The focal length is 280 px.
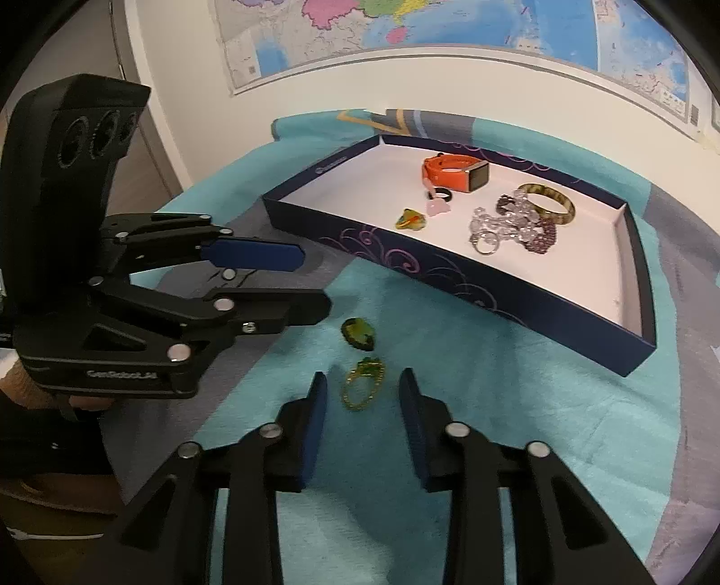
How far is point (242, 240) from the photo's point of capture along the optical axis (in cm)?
13.8

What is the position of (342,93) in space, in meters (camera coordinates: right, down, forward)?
(-0.034, -0.384, 0.374)

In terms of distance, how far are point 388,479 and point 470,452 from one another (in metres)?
0.05

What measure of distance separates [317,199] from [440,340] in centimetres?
18.8

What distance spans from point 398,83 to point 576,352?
1.375ft

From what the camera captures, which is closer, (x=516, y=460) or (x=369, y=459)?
(x=516, y=460)

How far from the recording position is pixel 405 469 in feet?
0.33

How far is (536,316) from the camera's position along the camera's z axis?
122 mm

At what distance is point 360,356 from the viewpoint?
0.14m

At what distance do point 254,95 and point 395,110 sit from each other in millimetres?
406

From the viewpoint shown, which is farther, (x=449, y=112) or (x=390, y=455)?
(x=449, y=112)

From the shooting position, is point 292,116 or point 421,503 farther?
point 292,116

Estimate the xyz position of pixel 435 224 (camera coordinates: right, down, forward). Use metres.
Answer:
(0.057, -0.068, 0.201)

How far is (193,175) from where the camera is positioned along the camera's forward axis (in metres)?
1.03

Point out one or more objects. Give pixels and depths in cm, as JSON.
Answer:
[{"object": "dark blue tray", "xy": [450, 270], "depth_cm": 14.2}, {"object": "green teardrop stone", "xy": [359, 334], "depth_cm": 14.2}]

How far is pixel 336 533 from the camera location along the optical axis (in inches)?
3.41

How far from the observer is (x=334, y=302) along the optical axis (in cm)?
16.7

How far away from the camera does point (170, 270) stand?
0.749ft
